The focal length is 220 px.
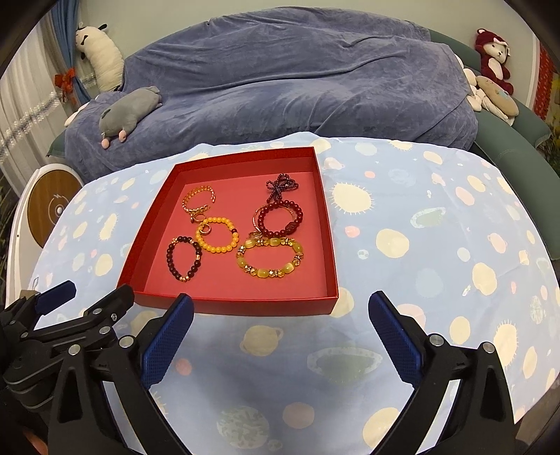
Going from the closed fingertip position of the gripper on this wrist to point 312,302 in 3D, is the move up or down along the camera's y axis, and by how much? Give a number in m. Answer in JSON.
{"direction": "down", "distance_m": 0.021}

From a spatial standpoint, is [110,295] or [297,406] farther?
[297,406]

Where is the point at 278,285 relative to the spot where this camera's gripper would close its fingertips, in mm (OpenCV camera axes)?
(-4, 18, 108)

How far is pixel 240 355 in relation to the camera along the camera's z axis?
19.3cm

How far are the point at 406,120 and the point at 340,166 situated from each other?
662mm

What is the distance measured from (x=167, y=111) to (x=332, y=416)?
1.269 m

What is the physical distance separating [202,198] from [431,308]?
366 millimetres

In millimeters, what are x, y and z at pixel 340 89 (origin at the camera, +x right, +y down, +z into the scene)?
(265, -658, 793)

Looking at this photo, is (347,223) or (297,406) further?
(347,223)

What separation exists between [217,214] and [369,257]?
8.73 inches

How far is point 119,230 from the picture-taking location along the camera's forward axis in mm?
325

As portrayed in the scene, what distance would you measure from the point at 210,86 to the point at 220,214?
1098mm

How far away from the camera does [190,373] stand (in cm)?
18.1

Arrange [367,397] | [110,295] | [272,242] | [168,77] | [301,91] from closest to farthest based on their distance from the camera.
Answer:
1. [110,295]
2. [367,397]
3. [272,242]
4. [301,91]
5. [168,77]

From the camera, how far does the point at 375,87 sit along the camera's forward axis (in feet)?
2.467

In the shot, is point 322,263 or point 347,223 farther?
point 347,223

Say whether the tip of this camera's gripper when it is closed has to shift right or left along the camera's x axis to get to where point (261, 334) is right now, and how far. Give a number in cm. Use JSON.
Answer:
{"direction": "left", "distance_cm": 2.1}

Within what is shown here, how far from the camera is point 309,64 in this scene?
878mm

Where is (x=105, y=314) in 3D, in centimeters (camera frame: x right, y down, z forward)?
(-11.1, 4.9, 9.6)

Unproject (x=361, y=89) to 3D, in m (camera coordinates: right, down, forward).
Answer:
(0.365, -0.664, 0.772)

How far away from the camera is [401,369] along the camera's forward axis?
63 mm

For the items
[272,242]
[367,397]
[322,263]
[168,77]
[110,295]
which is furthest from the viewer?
[168,77]

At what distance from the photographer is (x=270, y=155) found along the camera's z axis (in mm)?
330

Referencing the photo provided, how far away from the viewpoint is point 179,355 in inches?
7.62

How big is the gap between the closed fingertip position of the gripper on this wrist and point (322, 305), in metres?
0.072

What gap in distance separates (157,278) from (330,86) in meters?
0.997

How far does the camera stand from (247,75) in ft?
3.067
